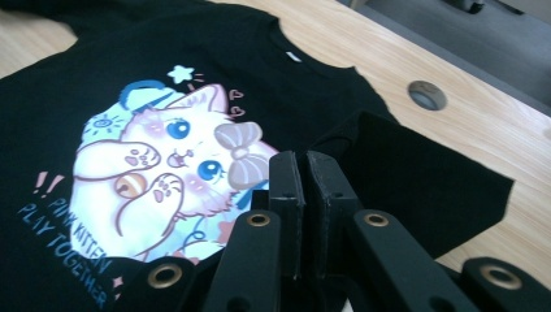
Query: depth of the spot at (234, 25)
A: 56 cm
B: 36 cm
Result: B
Query: depth of the spot at (122, 185)
A: 23 cm
B: 47 cm
C: 12 cm
Result: A
Query: depth of the spot at (209, 94)
A: 30 cm
B: 8 cm
C: 16 cm
Result: A
Query: depth of the spot at (398, 252)
A: 4 cm
B: 2 cm
C: 6 cm
D: 3 cm
Result: C
Query: depth of the spot at (42, 108)
A: 49 cm
B: 14 cm
C: 26 cm
Result: C
